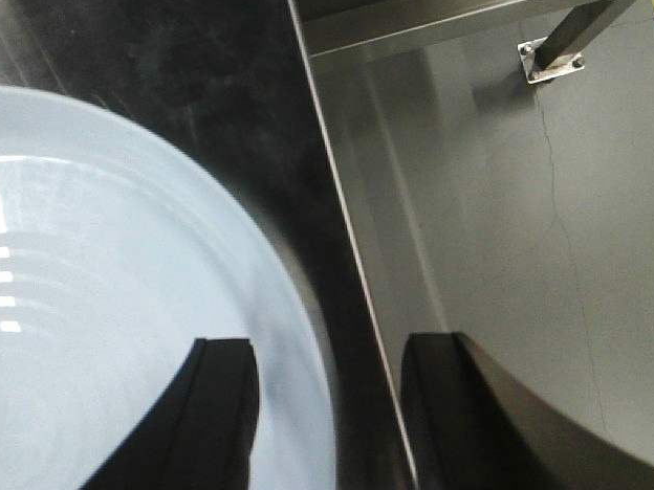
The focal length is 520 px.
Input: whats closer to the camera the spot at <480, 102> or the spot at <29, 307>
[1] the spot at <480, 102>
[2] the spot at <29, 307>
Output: [2]
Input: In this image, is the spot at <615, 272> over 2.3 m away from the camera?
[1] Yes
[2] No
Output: [2]
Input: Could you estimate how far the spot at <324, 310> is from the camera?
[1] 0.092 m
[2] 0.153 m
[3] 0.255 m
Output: [2]
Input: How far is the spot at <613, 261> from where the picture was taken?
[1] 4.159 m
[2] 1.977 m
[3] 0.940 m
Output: [3]
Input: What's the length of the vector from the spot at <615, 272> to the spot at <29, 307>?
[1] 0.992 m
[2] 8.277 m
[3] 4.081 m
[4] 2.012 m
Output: [1]
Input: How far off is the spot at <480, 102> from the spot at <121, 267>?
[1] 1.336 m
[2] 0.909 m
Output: [2]
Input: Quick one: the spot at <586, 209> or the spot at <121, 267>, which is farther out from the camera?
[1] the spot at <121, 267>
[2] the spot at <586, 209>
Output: [2]
